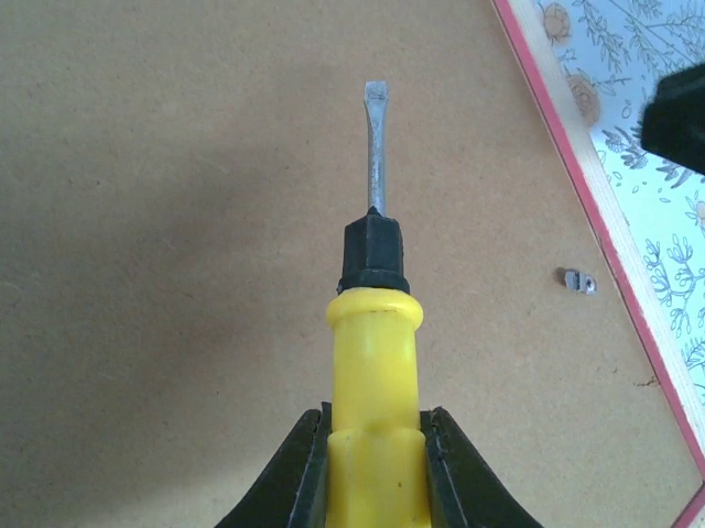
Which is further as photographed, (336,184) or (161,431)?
(336,184)

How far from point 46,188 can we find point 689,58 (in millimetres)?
327

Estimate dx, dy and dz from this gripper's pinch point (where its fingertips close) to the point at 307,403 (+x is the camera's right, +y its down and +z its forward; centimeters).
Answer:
(-1.8, 0.7, 4.7)

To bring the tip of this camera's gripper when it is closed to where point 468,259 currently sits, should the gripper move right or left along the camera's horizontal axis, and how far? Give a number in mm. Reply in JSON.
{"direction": "right", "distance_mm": 38}

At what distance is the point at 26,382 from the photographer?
115 millimetres

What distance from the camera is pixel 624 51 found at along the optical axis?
24.5 centimetres

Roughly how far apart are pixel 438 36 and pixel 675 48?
0.593 feet

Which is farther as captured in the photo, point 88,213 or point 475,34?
point 475,34

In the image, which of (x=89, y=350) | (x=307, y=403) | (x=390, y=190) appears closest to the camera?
(x=89, y=350)

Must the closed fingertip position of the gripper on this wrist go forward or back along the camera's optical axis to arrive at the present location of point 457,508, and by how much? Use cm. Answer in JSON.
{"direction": "back", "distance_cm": 3.8}

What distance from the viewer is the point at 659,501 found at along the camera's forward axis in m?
0.203

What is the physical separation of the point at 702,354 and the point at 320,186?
0.749ft

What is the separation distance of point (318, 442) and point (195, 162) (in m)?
0.092

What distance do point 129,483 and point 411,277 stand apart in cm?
10.0

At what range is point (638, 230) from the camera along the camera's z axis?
0.234 m

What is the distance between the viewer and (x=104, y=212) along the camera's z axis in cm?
12.6

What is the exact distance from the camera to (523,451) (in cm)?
17.5

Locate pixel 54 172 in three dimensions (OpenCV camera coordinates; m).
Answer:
(-0.076, -0.023, 0.122)

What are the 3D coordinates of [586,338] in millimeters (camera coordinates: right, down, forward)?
(97, 31, 194)

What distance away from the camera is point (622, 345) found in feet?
0.665

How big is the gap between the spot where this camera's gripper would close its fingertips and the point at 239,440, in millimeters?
54

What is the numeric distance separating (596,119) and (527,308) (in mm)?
113

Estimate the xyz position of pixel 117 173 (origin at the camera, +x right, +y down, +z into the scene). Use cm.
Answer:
(-6.2, -2.4, 12.8)

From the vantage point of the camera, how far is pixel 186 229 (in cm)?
13.3

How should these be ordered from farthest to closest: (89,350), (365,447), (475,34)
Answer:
(475,34) → (89,350) → (365,447)

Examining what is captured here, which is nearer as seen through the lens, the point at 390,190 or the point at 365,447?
the point at 365,447

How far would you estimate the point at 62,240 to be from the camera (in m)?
0.121
